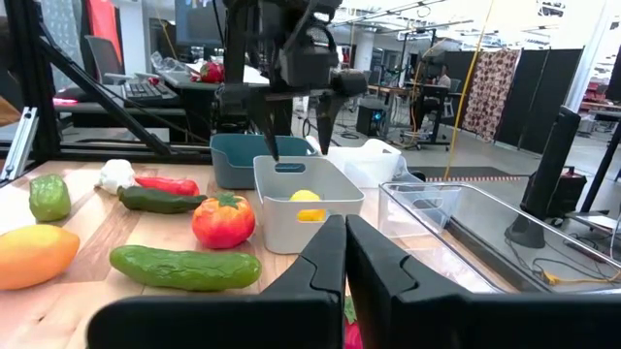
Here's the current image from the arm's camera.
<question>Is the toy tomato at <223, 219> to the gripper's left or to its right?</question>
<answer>left</answer>
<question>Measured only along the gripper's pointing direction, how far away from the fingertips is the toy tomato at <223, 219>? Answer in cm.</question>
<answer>25.1</answer>
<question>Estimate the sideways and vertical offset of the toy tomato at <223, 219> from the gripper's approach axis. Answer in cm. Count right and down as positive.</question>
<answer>-12.2, 13.3</answer>
